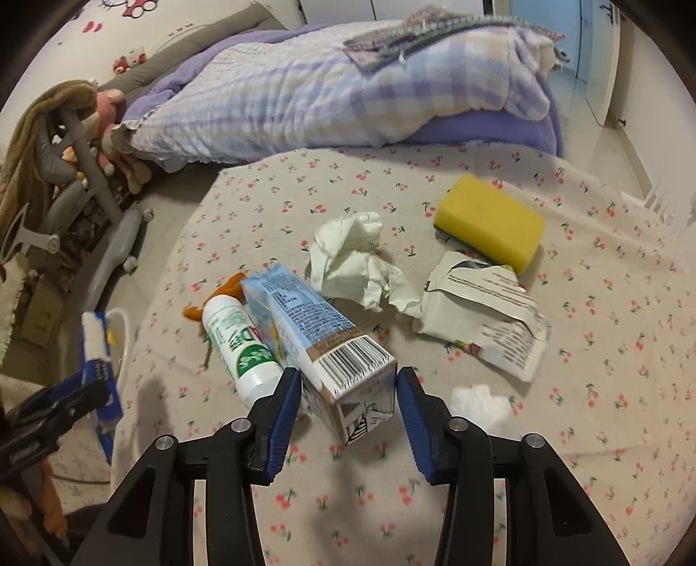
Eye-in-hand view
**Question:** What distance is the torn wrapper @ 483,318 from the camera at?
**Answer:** 6.7 in or so.

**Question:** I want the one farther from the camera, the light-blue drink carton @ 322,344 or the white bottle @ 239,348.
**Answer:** It would be the white bottle.

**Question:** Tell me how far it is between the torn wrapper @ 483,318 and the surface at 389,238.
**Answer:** roughly 4.2 in

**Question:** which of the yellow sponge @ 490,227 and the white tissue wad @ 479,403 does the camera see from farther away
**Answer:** It would be the yellow sponge.

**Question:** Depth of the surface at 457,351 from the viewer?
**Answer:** The camera is 7.0 in from the surface at 457,351.

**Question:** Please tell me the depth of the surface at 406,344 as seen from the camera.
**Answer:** About 7.4 in.

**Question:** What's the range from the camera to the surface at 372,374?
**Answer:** 4.2 in, roughly.

